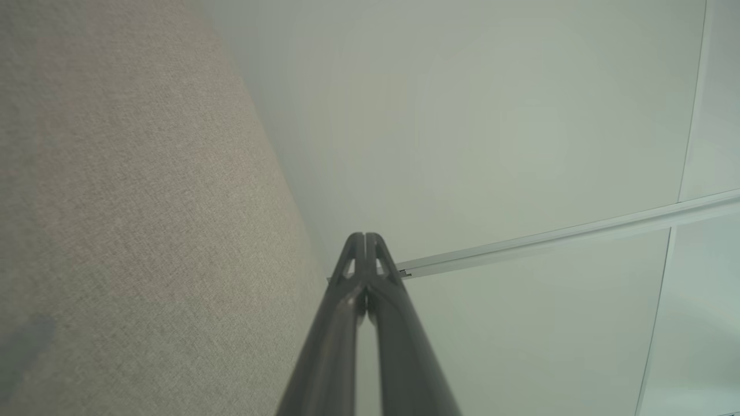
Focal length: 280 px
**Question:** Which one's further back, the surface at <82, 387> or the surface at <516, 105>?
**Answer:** the surface at <516, 105>

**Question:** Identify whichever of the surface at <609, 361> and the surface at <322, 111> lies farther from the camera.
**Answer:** the surface at <609, 361>

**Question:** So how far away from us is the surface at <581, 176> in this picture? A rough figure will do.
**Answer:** 66 cm

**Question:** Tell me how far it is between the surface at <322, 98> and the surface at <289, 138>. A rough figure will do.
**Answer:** 13 cm

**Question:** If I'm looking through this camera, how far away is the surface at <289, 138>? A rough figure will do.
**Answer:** 68 cm

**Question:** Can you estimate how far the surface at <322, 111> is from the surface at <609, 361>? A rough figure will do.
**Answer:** 113 cm

